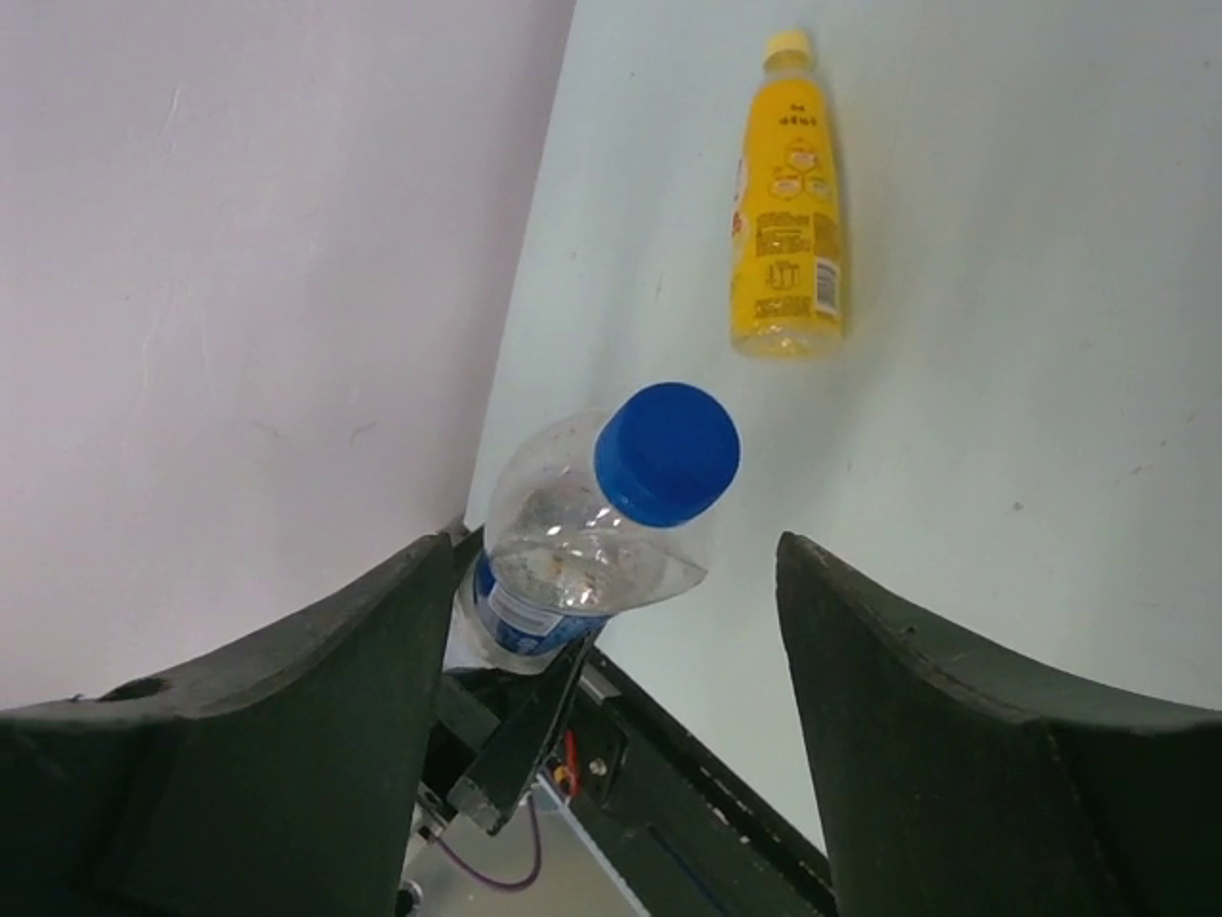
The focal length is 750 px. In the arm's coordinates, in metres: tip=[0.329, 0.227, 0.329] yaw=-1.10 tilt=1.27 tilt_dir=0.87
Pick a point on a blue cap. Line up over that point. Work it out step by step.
Blue cap: pixel (667, 453)
Spot straight below the gripper: (1156, 576)
Error right in the picture ≈ 0.004 m
Error up in the picture ≈ 0.021 m
Picture right, in the arm's axes = (cos(yaw), sin(yaw)) = (cos(-1.10), sin(-1.10)) = (0.454, -0.891)
Picture up, in the arm's axes = (-sin(yaw), cos(yaw)) = (0.891, 0.454)
Move = error right · picture right + error up · picture up = 0.004 · (0.454, -0.891) + 0.021 · (0.891, 0.454) = (0.021, 0.006) m
New position = tip + move = (0.329, 0.227) + (0.021, 0.006) = (0.350, 0.233) m
Length of the move = √(0.021² + 0.006²) = 0.022 m
Lined up before moving (within 0.02 m)? 0.022 ≥ 0.02, so no
